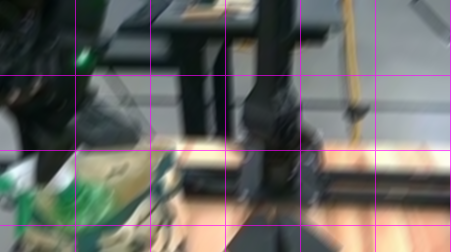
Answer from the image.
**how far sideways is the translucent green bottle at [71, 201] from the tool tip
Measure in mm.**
Roughly 178 mm to the left for the translucent green bottle at [71, 201].

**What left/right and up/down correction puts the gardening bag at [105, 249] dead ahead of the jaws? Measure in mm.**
Go 142 mm to the left and 212 mm down.

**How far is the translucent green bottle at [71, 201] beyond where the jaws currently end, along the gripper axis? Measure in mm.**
338 mm or so.

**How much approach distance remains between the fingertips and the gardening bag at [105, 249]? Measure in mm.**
I'd say 321 mm.

